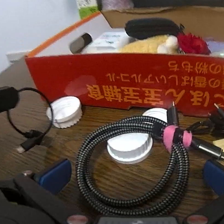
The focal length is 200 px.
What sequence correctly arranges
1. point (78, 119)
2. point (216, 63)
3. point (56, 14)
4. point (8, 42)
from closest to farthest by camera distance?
point (216, 63) < point (78, 119) < point (56, 14) < point (8, 42)

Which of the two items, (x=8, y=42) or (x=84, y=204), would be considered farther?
(x=8, y=42)

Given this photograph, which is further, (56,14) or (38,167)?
(56,14)

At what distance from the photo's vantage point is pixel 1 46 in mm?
1209

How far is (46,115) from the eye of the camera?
0.862ft

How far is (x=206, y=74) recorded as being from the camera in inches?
6.38

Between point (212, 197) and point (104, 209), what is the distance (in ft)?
0.269

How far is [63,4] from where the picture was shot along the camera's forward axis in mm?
805

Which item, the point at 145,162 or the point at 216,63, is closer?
the point at 216,63

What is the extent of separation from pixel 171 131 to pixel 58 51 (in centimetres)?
21.2

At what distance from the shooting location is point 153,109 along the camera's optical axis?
0.208m

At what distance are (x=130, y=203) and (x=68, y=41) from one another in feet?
0.862

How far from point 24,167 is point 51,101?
10.7cm

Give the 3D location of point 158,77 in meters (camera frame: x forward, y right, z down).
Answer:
(0.185, 0.042, -0.032)

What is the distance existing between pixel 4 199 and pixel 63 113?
16.9 centimetres

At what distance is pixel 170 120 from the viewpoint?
0.177 meters

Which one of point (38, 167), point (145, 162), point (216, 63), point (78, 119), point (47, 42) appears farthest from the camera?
point (47, 42)

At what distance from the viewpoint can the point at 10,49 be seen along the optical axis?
118.4 centimetres

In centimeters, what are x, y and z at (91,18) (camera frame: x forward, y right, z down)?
(36.7, -4.5, -18.1)

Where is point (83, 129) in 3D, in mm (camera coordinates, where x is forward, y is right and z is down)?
(226, -32, 19)

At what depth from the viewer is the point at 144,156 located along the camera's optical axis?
17.5 centimetres

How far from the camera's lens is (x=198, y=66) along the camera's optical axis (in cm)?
16.0

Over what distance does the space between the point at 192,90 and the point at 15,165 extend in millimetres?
201
